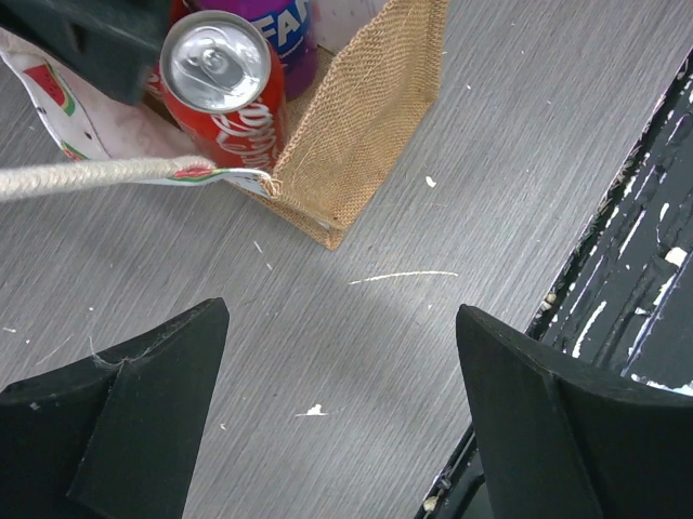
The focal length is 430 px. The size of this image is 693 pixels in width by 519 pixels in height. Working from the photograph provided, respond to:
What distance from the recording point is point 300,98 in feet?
1.057

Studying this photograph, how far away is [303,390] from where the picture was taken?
310 millimetres

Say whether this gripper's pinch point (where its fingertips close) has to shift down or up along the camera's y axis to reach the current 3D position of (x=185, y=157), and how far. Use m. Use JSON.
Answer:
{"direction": "up", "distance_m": 0.062}

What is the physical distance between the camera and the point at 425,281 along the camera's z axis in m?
0.312

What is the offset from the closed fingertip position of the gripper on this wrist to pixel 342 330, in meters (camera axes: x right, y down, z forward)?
(-0.001, 0.034, 0.163)

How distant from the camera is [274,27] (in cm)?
23.6

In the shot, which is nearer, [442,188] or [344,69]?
[344,69]

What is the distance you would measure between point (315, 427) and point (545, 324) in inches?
7.20

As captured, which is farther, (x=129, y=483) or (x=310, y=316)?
(x=310, y=316)

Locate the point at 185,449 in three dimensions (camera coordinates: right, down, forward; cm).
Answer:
(-4.3, 5.0, 11.2)

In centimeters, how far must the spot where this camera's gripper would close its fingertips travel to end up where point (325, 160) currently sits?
9.7

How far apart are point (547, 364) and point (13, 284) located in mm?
386

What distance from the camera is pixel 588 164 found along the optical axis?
31.2cm

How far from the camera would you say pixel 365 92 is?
0.675ft

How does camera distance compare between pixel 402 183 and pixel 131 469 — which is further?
pixel 402 183

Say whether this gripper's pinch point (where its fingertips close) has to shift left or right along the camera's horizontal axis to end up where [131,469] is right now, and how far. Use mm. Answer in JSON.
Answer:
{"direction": "left", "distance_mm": 41}

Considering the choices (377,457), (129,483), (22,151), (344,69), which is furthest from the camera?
(22,151)

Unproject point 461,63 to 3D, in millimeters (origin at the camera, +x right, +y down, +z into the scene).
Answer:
(88, -152, 322)

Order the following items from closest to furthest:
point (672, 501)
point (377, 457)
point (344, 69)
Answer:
1. point (672, 501)
2. point (344, 69)
3. point (377, 457)

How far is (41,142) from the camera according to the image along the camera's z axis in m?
0.335

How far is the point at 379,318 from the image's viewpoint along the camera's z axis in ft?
1.022

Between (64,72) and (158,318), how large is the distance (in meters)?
0.177

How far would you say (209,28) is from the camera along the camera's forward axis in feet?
0.692

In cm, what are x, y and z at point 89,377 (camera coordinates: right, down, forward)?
(-4.8, 2.2, 7.7)

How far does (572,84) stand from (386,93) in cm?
18.2

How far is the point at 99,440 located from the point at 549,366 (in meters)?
0.088

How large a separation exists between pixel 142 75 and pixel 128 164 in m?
0.035
